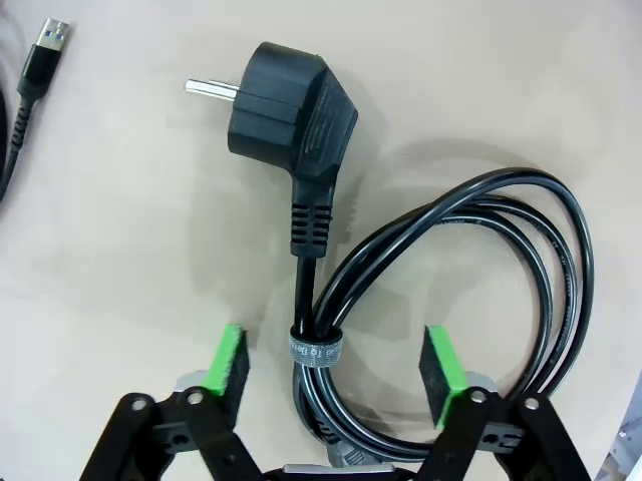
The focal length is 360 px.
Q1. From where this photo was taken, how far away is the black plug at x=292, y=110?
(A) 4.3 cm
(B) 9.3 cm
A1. B

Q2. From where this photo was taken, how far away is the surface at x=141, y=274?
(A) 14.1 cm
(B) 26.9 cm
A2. A

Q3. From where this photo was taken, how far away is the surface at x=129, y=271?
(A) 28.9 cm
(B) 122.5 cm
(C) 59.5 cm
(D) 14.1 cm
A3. D

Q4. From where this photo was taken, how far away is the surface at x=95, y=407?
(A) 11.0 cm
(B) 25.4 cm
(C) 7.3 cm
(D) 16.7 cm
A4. D

